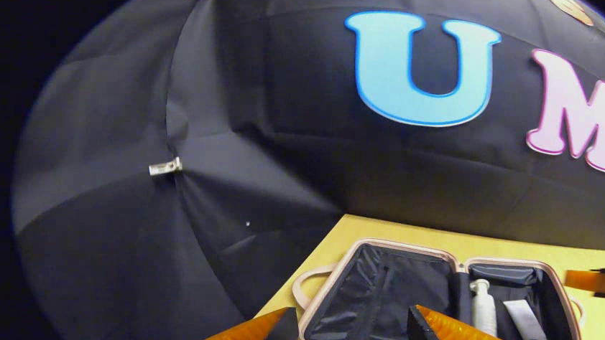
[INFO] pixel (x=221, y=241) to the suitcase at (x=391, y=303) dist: 472 millimetres
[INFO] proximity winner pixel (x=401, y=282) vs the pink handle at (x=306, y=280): Pixel (x=401, y=282)
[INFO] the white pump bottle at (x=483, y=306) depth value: 225 millimetres
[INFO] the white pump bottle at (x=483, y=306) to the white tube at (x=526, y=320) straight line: 101 millimetres
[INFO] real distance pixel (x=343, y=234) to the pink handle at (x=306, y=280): 201 millimetres
